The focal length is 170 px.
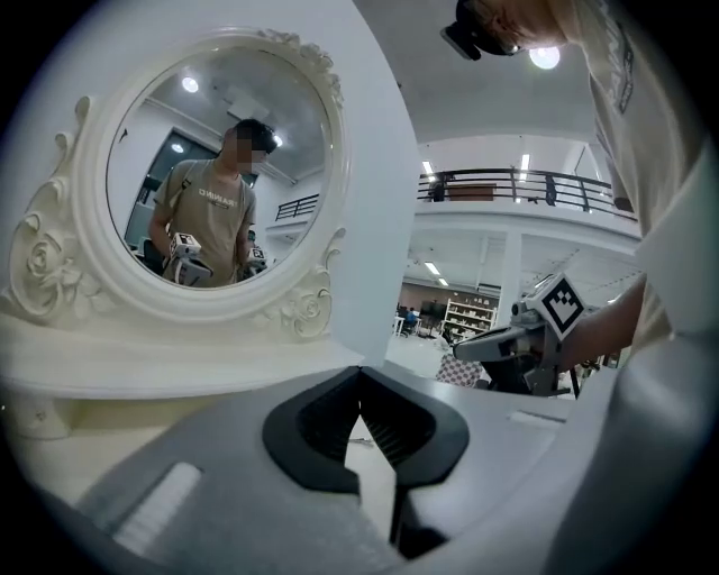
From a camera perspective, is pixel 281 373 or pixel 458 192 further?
pixel 458 192

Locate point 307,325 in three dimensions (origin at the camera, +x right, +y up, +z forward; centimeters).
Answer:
(-13.7, -10.5, 42.3)

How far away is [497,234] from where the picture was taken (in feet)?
7.764

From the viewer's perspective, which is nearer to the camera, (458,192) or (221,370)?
(221,370)

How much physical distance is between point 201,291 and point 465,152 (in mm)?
5173

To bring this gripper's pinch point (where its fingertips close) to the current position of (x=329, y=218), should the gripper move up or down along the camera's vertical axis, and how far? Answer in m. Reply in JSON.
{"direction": "up", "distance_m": 0.228}

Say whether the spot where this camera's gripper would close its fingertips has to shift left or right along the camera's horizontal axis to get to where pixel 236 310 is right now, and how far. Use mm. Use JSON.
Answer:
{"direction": "left", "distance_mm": 231}

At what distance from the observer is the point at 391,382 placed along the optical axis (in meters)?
0.083

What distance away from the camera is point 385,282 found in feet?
2.649

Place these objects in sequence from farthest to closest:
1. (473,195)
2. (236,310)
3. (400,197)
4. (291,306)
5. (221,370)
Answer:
1. (473,195)
2. (400,197)
3. (291,306)
4. (236,310)
5. (221,370)

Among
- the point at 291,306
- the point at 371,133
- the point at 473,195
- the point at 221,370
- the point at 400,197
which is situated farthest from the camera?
the point at 473,195

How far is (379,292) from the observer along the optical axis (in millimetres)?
762

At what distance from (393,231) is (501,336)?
27.36 inches

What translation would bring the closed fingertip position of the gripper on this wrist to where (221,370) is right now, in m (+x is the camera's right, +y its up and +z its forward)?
(-0.218, -0.077, 0.090)

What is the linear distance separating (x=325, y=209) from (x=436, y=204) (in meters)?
3.188

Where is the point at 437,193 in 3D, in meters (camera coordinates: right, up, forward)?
(1.664, 1.965, 3.199)

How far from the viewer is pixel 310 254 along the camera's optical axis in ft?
1.274

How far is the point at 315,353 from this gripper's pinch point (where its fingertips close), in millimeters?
315

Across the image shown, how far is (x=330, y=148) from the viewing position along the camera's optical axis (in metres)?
0.405

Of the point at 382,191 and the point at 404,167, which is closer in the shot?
the point at 382,191

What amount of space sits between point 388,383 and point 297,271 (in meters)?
0.331

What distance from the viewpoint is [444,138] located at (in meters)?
3.195

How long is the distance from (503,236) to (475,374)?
2325 millimetres

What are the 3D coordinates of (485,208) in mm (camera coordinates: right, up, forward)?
(2136, 1306, 2347)

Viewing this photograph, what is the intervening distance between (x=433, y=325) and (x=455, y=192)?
13.856 feet

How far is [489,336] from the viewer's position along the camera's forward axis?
214 mm

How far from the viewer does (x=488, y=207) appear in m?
2.327
